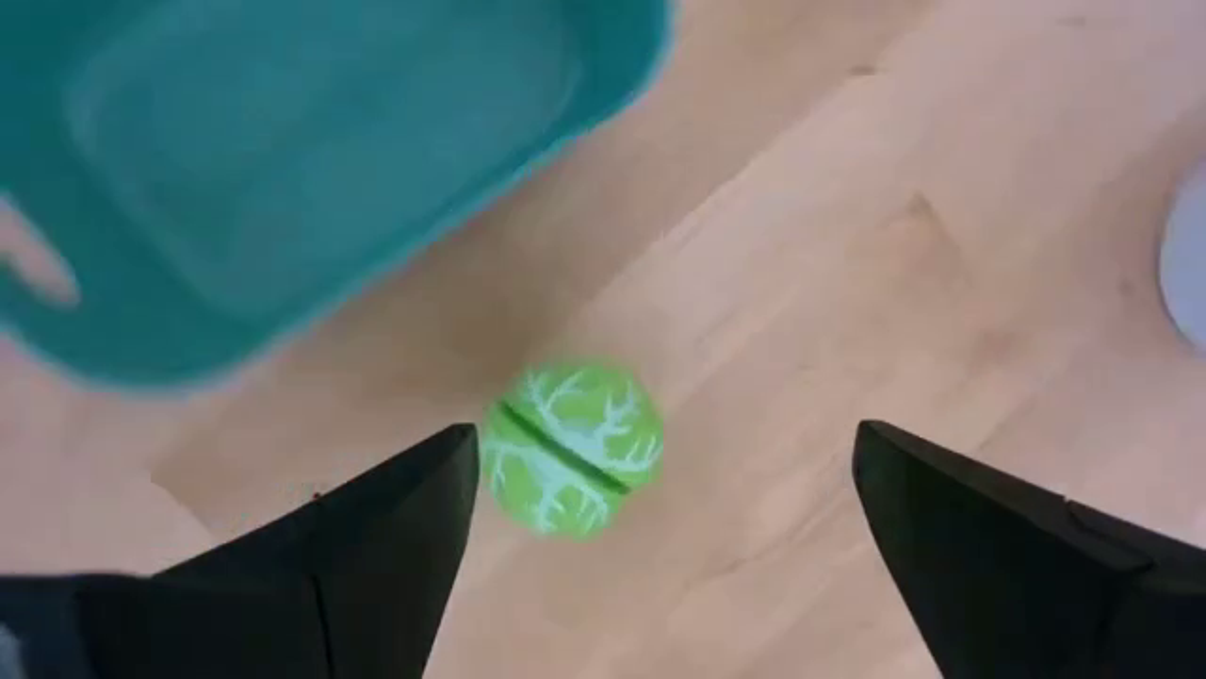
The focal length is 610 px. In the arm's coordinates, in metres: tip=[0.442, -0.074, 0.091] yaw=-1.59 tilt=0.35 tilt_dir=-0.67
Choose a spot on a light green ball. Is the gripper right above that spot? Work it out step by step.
Light green ball: at (570, 447)
Spot straight below the gripper: (600, 395)
Error right in the image ≈ -0.008 m
Error up in the image ≈ -0.013 m
Image right, in the arm's axes = (cos(yaw), sin(yaw)) = (cos(-1.59), sin(-1.59)) = (-0.019, -1.000)
Image up, in the arm's axes = (-sin(yaw), cos(yaw)) = (1.000, -0.019)
Move = error right × image right + error up × image up = -0.008 × (-0.019, -1.000) + (-0.013) × (1.000, -0.019) = (-0.013, 0.008) m
Goal = tip + move = (0.442, -0.074) + (-0.013, 0.008) = (0.429, -0.066) m
Distance to move = √((-0.013)² + 0.008²) = 0.015 m
Lined up (within 0.02 m)? 0.015 < 0.02, so yes
